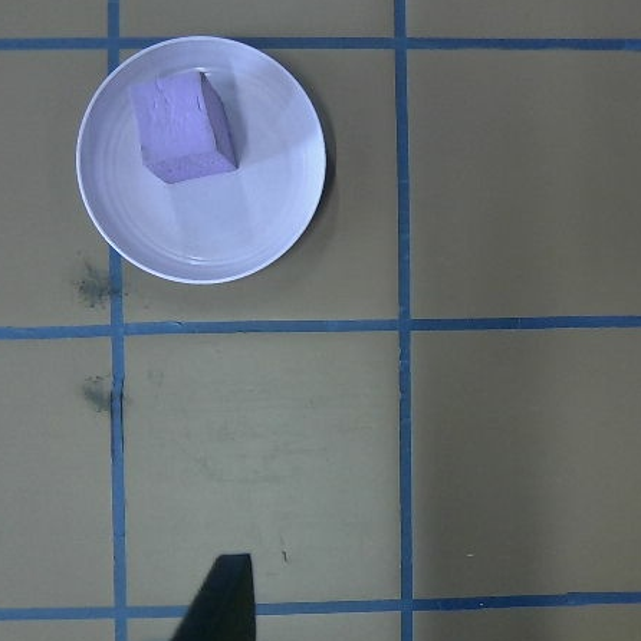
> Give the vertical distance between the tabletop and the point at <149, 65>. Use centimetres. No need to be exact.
Relative to the tabletop, the height of the point at <149, 65> is 2 centimeters.
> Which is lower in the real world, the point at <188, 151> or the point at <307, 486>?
Of the point at <188, 151> and the point at <307, 486>, the point at <307, 486> is lower.
